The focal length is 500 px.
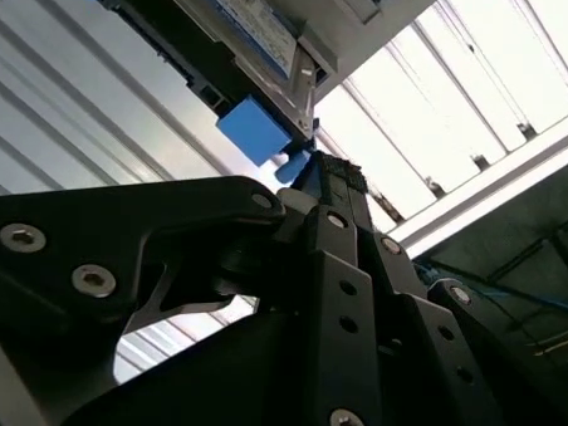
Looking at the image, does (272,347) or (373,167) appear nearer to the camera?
(272,347)

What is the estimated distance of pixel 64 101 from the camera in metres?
0.382

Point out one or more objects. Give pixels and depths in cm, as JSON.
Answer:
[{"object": "blue rail", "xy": [254, 131], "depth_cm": 21.0}]

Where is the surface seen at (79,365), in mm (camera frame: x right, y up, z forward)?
(-29, -22, 73)

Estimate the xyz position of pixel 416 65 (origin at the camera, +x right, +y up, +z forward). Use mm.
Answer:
(93, 104, 348)

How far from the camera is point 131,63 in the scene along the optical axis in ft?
1.188

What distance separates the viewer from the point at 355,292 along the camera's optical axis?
93mm

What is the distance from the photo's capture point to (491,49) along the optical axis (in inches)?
13.30

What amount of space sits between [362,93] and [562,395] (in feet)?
0.966

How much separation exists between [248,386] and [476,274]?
1486 mm

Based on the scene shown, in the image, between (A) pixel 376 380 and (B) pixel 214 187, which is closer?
(A) pixel 376 380

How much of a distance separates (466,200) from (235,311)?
235 mm

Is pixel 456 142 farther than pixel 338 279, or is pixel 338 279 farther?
pixel 456 142

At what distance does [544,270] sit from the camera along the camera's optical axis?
140.1 centimetres

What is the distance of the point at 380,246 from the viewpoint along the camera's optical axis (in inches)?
4.85

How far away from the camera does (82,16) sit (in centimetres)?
34.7

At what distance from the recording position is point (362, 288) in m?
0.095

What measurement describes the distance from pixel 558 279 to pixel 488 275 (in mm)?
200
